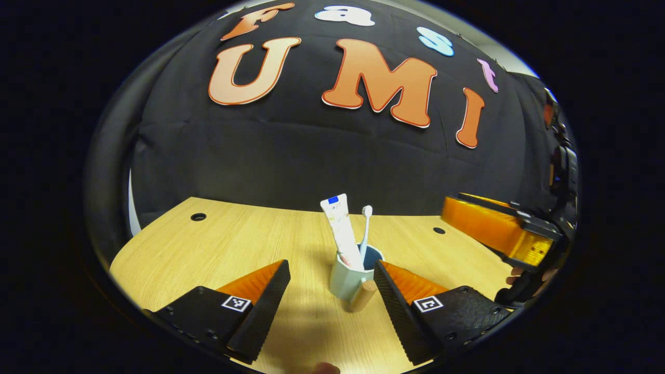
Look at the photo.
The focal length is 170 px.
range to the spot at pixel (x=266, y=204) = 59 centimetres
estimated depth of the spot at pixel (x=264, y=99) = 42 centimetres
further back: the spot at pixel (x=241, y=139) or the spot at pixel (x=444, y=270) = The spot at pixel (x=241, y=139)
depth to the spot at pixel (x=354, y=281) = 23 centimetres
